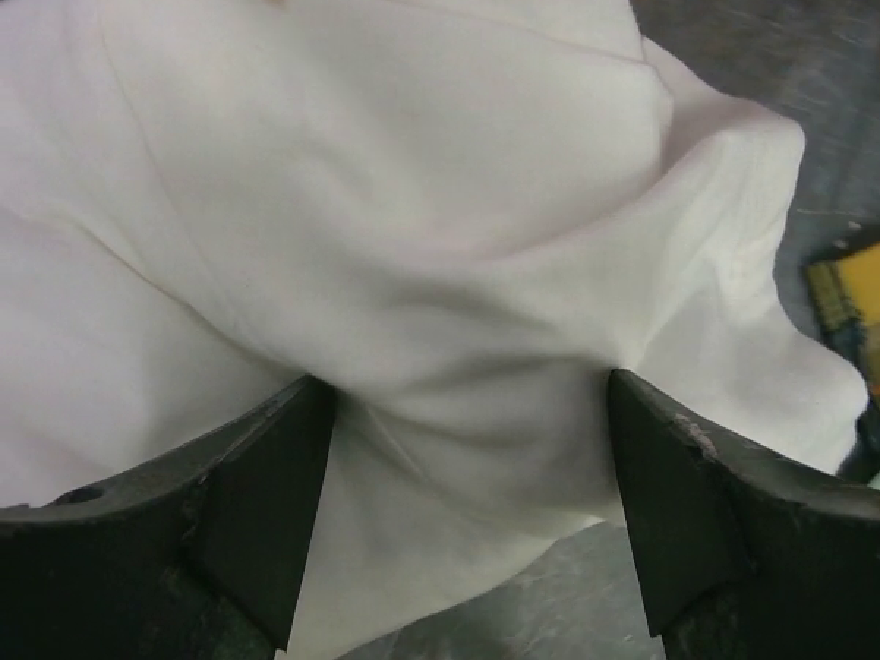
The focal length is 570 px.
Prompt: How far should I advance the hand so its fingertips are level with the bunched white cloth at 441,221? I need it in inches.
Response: 0.8 in.

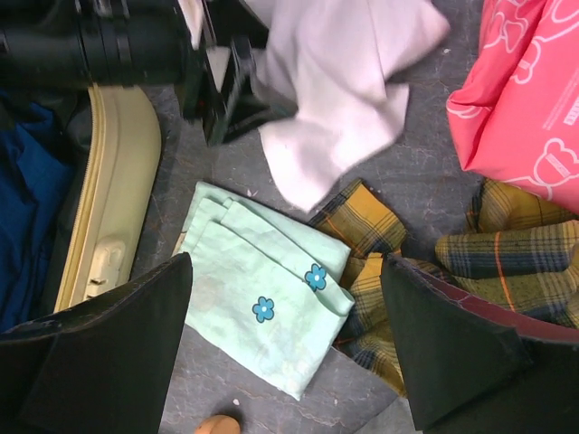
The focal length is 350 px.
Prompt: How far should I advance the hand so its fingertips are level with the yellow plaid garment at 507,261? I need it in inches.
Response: 1.8 in.

